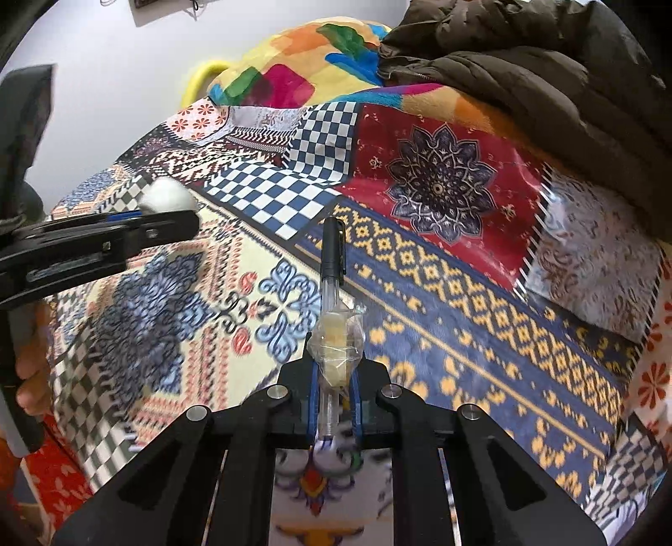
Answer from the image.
Prompt: What is the distance between the camera and the spot at (473, 288)?
[A] 22.7 centimeters
[B] 14.0 centimeters
Response: [B]

Prompt: How far from the camera would you say the spot at (301, 233) is?
[A] 79.4 centimeters
[B] 48.4 centimeters
[C] 18.0 centimeters
[D] 29.5 centimeters
Response: [C]

Prompt: Which one is closer up, the spot at (208, 252) or the pen at (333, 252)?
[A] the spot at (208, 252)
[B] the pen at (333, 252)
Response: [B]

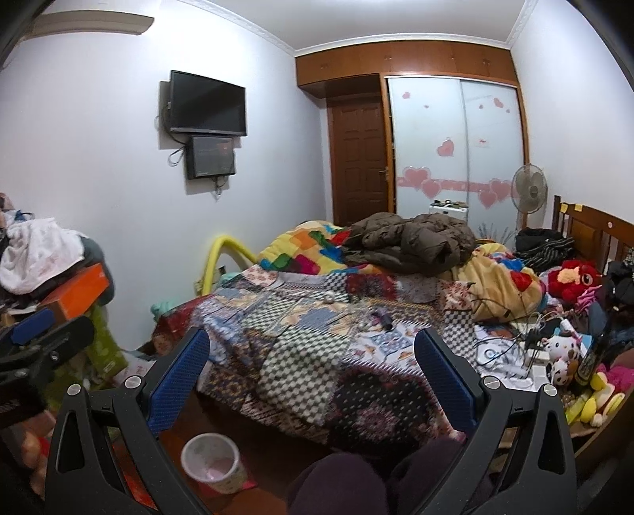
Prompt: What is the distance between the camera and the white roll at (329, 299)?
[A] 82.4 centimeters
[B] 43.4 centimeters
[C] 296.8 centimeters
[D] 156.4 centimeters
Response: [A]

Prompt: How far from the camera would you say the spot at (512, 336) is?
[A] 40.8 centimeters
[B] 61.2 centimeters
Response: [B]

Prompt: Which one is closer up, the spot at (402, 419) or the spot at (177, 99)?
[A] the spot at (402, 419)
[B] the spot at (177, 99)
Response: [A]

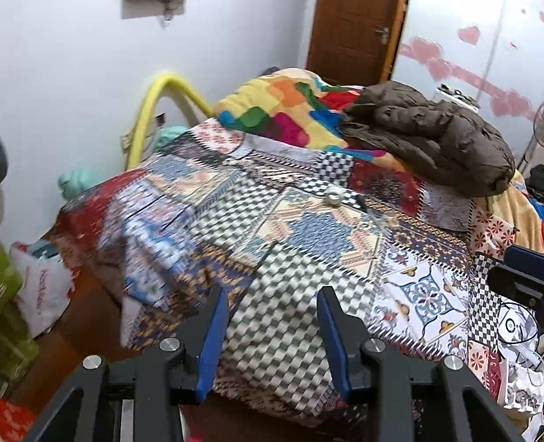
Prompt: What is the distance between the camera and the spot at (472, 259)?
[A] 32.0 centimeters
[B] 52.9 centimeters
Response: [B]

Prompt: How far from the camera would you say the small silvery scrap at (334, 196) is?
[A] 58.7 centimeters
[B] 98.6 centimeters
Response: [A]

Prompt: Which one is closer up, the spot at (248, 43) or the spot at (406, 256)?
[A] the spot at (406, 256)
[B] the spot at (248, 43)
Response: [A]

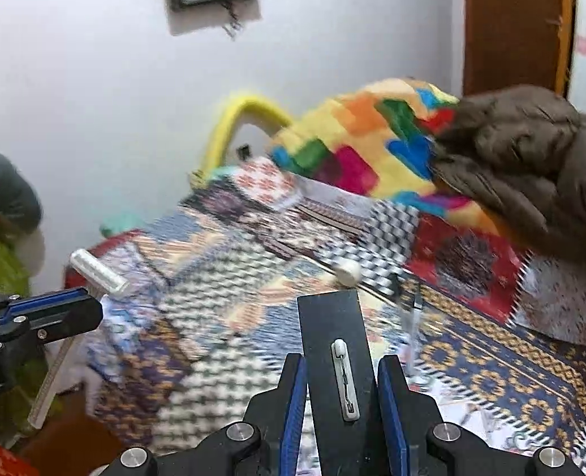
Prompt: What is the distance between the camera and the spot at (432, 21)?
[A] 385.2 centimeters
[B] 56.5 centimeters
[C] 203.2 centimeters
[D] 107.1 centimeters
Response: [C]

Prompt: How far from the camera would you say the flat black card at (339, 359) is?
[A] 11.7 centimeters
[B] 18.9 centimeters
[C] 7.3 centimeters
Response: [A]

Prompt: Which one is closer up, the spot at (253, 79) or the spot at (133, 95)?
[A] the spot at (253, 79)
[B] the spot at (133, 95)
Response: [B]

